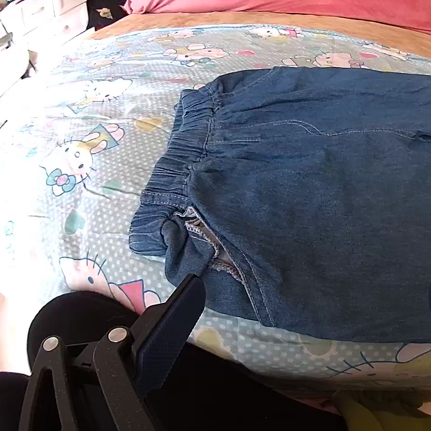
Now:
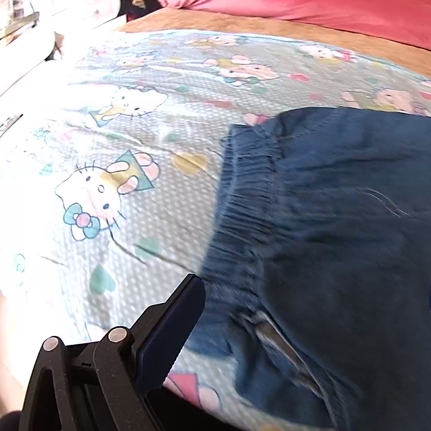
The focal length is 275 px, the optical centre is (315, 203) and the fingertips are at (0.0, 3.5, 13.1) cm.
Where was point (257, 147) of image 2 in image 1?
[201, 102]
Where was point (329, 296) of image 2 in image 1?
[249, 194]
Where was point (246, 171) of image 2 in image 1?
[191, 120]
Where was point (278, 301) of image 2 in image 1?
[204, 200]
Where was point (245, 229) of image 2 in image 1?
[184, 155]
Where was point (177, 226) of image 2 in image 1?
[135, 168]
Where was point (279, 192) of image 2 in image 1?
[215, 128]
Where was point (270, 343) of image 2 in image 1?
[195, 231]
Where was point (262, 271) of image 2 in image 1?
[193, 179]
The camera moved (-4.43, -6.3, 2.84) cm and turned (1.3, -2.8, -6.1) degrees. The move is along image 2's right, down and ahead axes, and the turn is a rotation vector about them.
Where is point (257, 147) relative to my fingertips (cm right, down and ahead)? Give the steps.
Match in image 1: (201, 102)
Lens distortion: too large to triangulate
Estimated depth ≈ 24.4 cm
Right of the camera ≈ -5.3 cm
Down from the camera ≈ -5.1 cm
Offset = (right, down, depth) - fingertips = (-5.3, -5.1, 24.4) - (0.0, 3.5, 13.1) = (-5.3, -8.6, 11.3) cm
Would the fingertips close on that exact spot? no
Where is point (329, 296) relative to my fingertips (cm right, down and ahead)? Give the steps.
Match in image 1: (249, 194)
Lens distortion: small
Without the rotation = (249, 194) rotated by (-1.3, 2.8, 6.1) degrees = (264, 194)
Parallax in y = 194 - 296 = -102 px
Pixels from centre = 194 - 203 = -9 px
Depth = (focal length * move down - pixels from centre * move ahead) / parallax = (275 * (-6.3) - (-9) * 2.84) / (-102) = (-1732.5 - (-25.56)) / (-102) = -1706.94 / (-102) = 16.7 cm
Right of the camera ≈ 0.9 cm
Down from the camera ≈ 5.8 cm
Offset = (right, down, depth) - fingertips = (0.9, 5.8, 16.7) - (0.0, 3.5, 13.1) = (0.9, 2.3, 3.6) cm
Would the fingertips close on that exact spot? no
